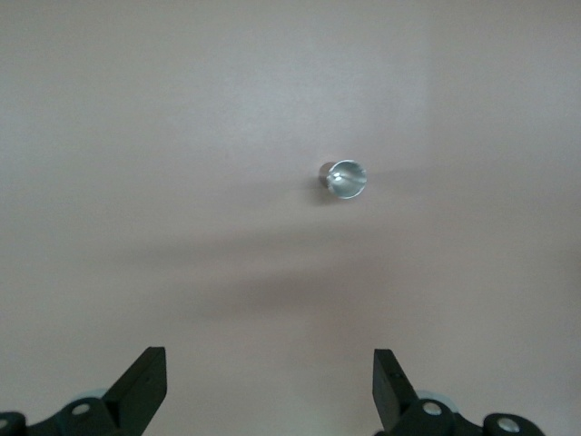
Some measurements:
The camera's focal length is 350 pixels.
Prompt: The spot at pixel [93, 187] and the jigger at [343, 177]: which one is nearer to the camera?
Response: the jigger at [343, 177]

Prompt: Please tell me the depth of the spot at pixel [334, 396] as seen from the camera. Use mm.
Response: 618 millimeters

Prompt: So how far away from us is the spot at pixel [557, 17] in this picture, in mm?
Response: 532 millimeters

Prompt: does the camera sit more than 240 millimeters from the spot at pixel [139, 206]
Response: yes

